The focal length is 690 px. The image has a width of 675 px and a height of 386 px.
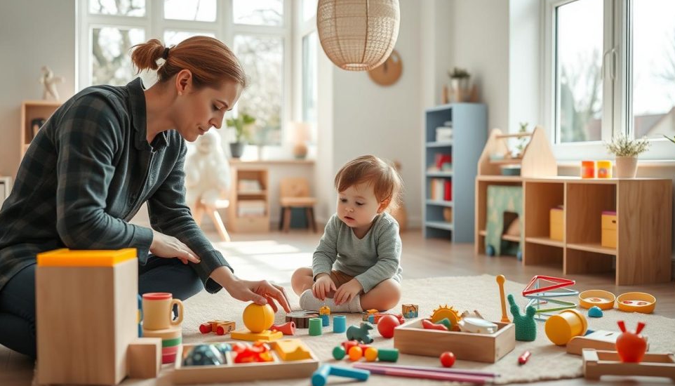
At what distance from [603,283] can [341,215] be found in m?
1.56

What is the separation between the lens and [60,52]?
5.37 m

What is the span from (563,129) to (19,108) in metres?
4.03

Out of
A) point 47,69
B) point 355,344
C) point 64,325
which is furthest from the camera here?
point 47,69

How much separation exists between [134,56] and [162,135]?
0.22 m

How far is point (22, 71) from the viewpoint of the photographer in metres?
5.30

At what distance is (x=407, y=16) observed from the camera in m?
6.02

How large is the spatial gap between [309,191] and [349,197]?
14.3 ft

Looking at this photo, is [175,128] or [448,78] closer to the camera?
[175,128]

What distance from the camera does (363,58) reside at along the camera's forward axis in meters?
3.92

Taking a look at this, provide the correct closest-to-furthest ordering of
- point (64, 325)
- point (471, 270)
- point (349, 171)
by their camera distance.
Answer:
point (64, 325) → point (349, 171) → point (471, 270)

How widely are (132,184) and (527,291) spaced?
1331mm

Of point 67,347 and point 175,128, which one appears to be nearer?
point 67,347

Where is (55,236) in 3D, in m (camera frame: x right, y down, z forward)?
(-0.73, 0.11, 1.78)

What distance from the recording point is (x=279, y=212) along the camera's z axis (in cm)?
675

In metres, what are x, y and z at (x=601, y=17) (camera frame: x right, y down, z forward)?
(1.65, -1.09, 4.33)

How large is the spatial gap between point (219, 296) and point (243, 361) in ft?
3.88

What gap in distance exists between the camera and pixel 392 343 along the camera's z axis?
1.93m

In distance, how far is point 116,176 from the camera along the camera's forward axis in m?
1.77

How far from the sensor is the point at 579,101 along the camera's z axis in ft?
14.9

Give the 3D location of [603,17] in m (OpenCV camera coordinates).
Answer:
(1.63, -1.07, 4.25)

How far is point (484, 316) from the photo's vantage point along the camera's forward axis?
2.39 metres

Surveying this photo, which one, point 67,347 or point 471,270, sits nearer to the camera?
point 67,347
